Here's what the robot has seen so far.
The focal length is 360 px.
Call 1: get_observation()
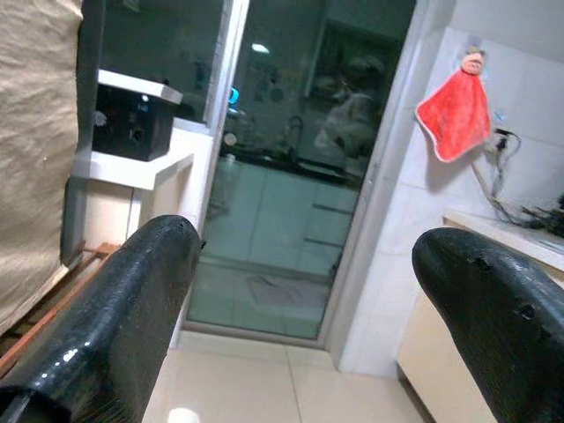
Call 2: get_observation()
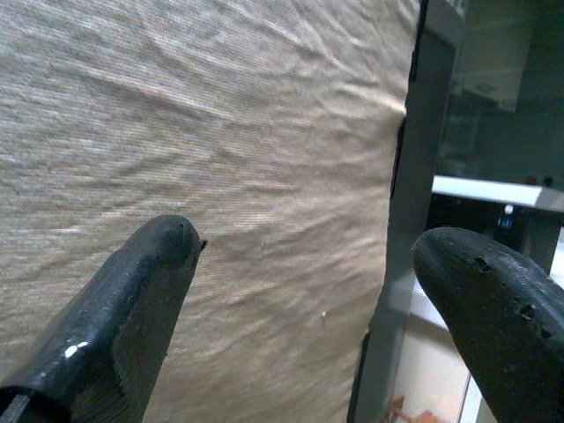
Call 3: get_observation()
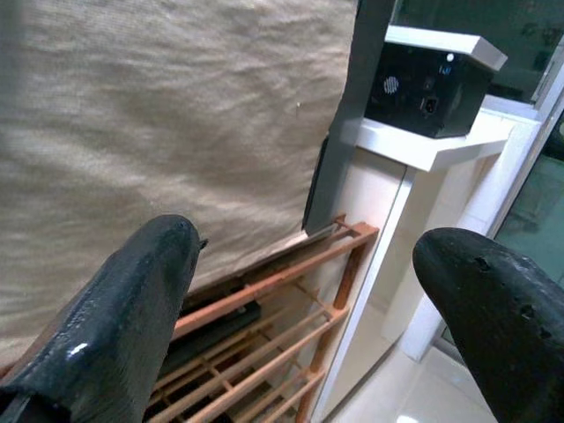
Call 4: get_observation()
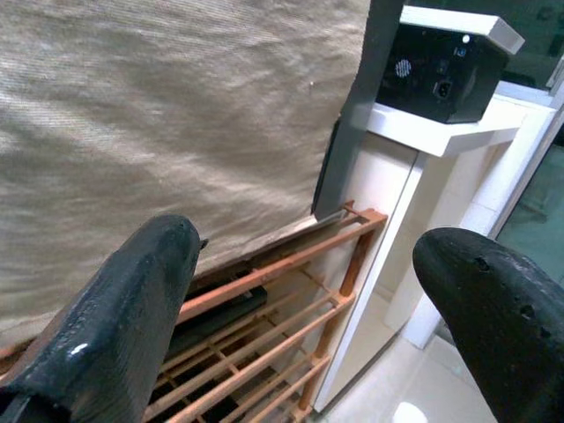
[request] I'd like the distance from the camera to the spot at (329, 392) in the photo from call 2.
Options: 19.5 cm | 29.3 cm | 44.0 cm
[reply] 29.3 cm
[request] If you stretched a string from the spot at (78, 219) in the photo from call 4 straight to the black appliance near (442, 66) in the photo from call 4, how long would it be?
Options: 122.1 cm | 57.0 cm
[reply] 57.0 cm
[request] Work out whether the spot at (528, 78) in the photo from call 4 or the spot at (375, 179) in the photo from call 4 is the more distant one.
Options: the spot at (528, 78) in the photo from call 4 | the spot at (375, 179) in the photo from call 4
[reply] the spot at (528, 78) in the photo from call 4
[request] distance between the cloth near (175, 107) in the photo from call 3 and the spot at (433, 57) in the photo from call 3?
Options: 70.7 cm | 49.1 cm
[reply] 49.1 cm
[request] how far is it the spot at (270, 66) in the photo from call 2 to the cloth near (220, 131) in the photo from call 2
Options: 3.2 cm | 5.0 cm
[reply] 5.0 cm
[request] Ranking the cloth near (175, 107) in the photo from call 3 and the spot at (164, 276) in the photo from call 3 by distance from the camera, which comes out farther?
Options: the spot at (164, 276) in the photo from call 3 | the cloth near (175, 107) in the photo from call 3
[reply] the cloth near (175, 107) in the photo from call 3
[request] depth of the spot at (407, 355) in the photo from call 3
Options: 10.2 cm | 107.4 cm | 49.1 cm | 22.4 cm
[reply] 107.4 cm
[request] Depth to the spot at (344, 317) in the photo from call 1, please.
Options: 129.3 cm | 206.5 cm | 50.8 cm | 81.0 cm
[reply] 129.3 cm
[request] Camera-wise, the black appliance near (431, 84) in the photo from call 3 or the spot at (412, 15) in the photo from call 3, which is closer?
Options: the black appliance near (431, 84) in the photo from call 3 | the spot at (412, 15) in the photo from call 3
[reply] the black appliance near (431, 84) in the photo from call 3
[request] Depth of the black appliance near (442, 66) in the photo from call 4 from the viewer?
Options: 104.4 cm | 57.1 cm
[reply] 57.1 cm
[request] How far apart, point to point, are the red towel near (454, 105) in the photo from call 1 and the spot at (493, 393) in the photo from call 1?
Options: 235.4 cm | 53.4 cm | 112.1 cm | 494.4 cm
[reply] 112.1 cm
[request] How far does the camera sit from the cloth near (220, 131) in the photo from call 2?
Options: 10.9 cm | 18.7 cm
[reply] 18.7 cm
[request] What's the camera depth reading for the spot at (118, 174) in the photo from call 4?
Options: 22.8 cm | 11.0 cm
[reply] 22.8 cm
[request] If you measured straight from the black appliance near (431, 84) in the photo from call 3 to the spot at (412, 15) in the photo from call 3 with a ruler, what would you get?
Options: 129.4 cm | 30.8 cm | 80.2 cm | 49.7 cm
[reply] 49.7 cm
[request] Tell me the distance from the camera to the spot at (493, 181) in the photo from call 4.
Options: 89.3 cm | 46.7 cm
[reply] 89.3 cm
